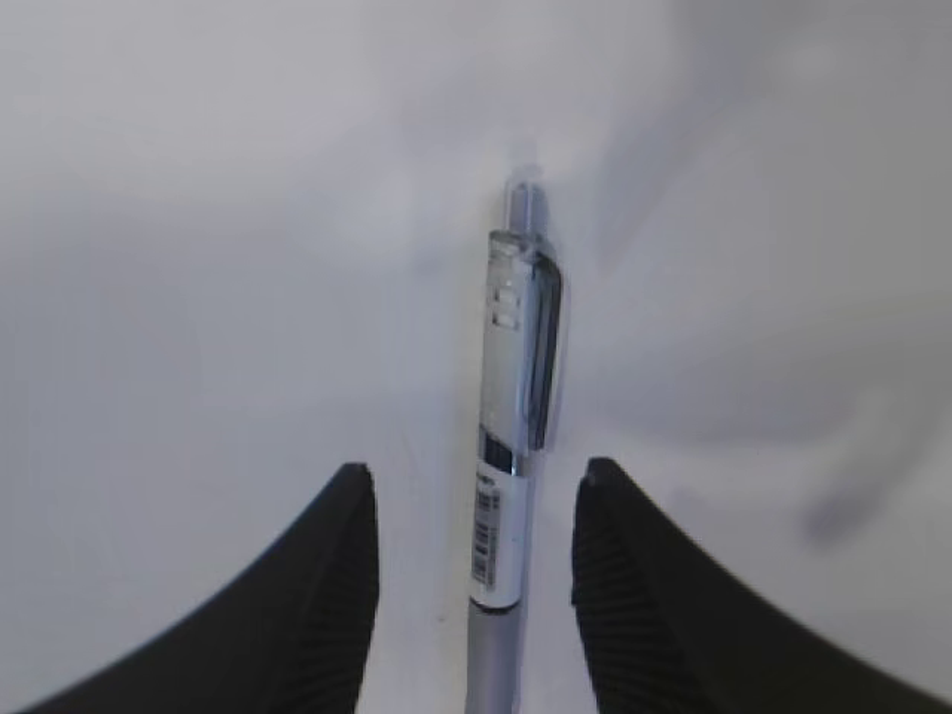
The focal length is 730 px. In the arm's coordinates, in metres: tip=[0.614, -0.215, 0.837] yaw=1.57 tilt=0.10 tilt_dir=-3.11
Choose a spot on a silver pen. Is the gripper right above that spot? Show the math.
Silver pen: pixel (524, 281)
Going straight down, the gripper lands at: (469, 379)
Offset right in the image ≈ 0.011 m
Offset up in the image ≈ 0.024 m
Image right, in the arm's axes = (cos(yaw), sin(yaw)) = (cos(1.57), sin(1.57)) = (0.001, 1.000)
Image up, in the arm's axes = (-sin(yaw), cos(yaw)) = (-1.000, 0.001)
Move = offset right × image right + offset up × image up = 0.011 × (0.001, 1.000) + 0.024 × (-1.000, 0.001) = (-0.024, 0.011) m
Target = tip + move = (0.614, -0.215) + (-0.024, 0.011) = (0.590, -0.204) m
Distance to move = √((-0.024)² + 0.011²) = 0.026 m
Lined up (within 0.02 m)? 0.026 ≥ 0.02, so no
